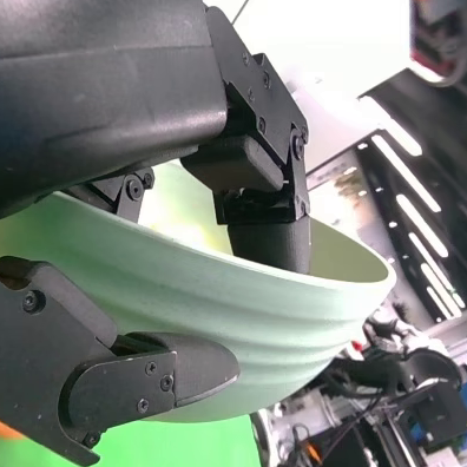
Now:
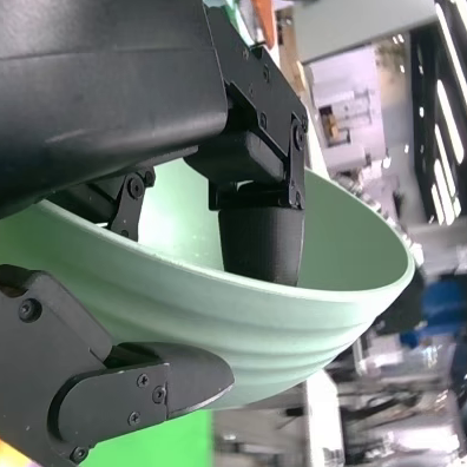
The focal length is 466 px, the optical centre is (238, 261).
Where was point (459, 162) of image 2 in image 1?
[444, 257]
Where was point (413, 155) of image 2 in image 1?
[399, 264]
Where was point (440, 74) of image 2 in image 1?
[397, 189]
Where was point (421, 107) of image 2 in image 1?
[391, 221]
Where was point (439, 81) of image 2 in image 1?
[398, 195]
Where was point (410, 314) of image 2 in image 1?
[455, 415]
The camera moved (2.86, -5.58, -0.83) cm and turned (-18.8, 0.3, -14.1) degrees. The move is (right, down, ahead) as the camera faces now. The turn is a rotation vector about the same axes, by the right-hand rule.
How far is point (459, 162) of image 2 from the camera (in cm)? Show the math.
Same point in image 1: (444, 257)
Lens distortion: small
Without the rotation = (444, 257) rotated by (18.8, -0.3, 14.1) degrees = (463, 154)
Disparity in y = 154 − 162 = -8 px, too small to triangulate
Depth by eye ≈ 585.7 cm
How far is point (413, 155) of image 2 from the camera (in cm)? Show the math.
Same point in image 1: (399, 264)
Lens distortion: small
Without the rotation = (399, 264) rotated by (18.8, -0.3, 14.1) degrees = (416, 149)
Disparity in y = 149 − 155 = -6 px, too small to triangulate
Depth by eye ≈ 605.4 cm
